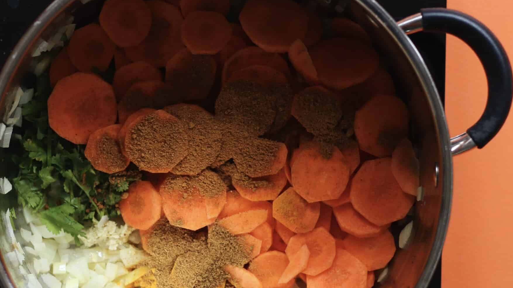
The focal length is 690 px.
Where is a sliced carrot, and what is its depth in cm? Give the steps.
Pixel: (81, 106)
Edges: (56, 132), (105, 82)
Apparent size = √((105 − 56)² + (132 − 82)²) = 70 px
Actual size ≈ 4.1 cm
Depth = focal length × actual size / apparent size = 690 × 4.1 / 70 = 40.4 cm
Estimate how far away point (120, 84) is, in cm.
40.8
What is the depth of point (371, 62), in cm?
38.5
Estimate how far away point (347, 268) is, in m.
0.408
